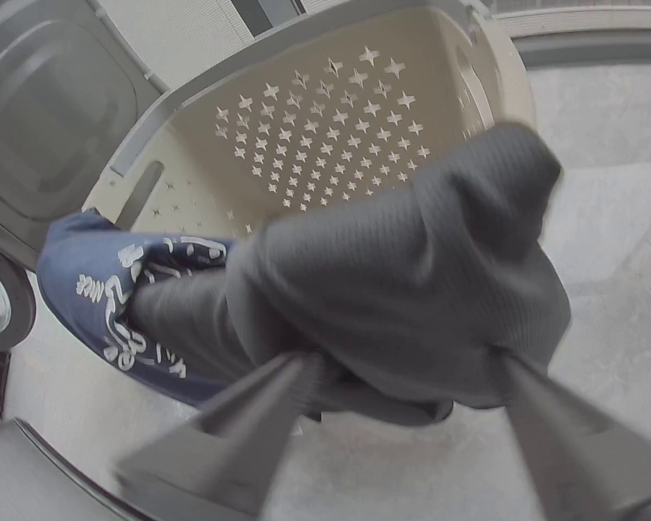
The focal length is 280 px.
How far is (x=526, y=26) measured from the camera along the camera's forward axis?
0.43m

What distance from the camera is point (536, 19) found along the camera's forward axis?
15.68 inches

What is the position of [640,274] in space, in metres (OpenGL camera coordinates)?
(0.425, -0.048, -0.238)

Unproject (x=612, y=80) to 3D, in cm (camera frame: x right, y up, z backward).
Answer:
(64.6, 39.1, -33.3)

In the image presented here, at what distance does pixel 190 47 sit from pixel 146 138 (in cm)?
74.8

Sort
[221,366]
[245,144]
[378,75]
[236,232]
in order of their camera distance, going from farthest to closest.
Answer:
[236,232] → [245,144] → [378,75] → [221,366]

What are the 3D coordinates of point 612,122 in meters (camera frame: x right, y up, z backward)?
(0.556, 0.251, -0.317)

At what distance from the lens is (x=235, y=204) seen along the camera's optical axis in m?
0.43

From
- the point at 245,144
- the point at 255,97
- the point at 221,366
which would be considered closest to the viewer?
the point at 221,366

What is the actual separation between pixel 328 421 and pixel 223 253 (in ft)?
1.00

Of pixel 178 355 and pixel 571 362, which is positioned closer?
pixel 178 355

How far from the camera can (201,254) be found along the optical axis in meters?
0.23

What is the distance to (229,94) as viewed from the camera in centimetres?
29.8

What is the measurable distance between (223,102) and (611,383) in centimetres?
59.5

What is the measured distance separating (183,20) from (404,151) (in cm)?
90.7

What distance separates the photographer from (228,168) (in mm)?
393

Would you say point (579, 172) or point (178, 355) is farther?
point (579, 172)

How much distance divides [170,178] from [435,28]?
0.35m

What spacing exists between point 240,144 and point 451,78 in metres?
0.28

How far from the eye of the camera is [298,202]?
0.46 metres

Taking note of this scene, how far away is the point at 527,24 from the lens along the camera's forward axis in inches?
16.53

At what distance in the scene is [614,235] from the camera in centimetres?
27.6
